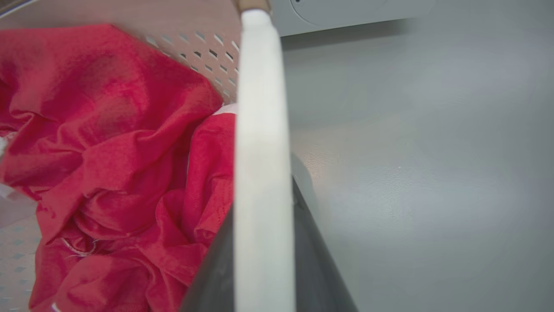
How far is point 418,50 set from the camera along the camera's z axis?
21.1 centimetres

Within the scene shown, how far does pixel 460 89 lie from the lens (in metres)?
0.195

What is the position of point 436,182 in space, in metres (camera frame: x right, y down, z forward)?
(0.136, 0.008, 0.181)

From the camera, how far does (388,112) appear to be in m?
0.204

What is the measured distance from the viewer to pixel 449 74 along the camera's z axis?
0.200m

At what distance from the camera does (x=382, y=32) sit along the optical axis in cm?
21.6

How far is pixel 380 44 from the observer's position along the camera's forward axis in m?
0.215

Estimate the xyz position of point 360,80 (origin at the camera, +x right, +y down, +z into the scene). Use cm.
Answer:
(8.2, -9.2, 21.1)

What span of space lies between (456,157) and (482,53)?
0.111 meters

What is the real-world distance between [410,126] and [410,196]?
0.066 m

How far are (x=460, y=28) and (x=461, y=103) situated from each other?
0.085 m

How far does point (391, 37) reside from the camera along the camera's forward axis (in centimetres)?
21.5

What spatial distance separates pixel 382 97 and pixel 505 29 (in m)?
0.140

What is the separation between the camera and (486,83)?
19.0 centimetres

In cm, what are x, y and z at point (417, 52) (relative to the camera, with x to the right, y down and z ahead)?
(14.1, -12.2, 21.1)

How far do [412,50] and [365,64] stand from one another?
0.051m

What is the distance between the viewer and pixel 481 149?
17.9 cm
